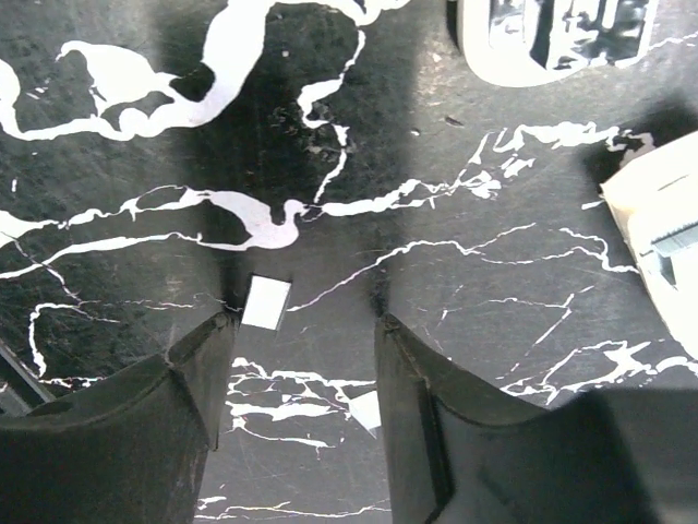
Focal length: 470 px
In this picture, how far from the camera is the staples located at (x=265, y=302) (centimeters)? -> roughly 14.7 cm
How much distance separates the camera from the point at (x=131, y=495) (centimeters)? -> roughly 6.7 cm
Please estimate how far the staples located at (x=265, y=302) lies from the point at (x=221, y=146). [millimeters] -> roughly 52 mm
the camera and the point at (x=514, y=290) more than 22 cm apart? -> no
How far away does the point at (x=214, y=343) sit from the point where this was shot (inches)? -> roughly 4.7 in
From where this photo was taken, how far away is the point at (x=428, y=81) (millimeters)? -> roughly 108 mm
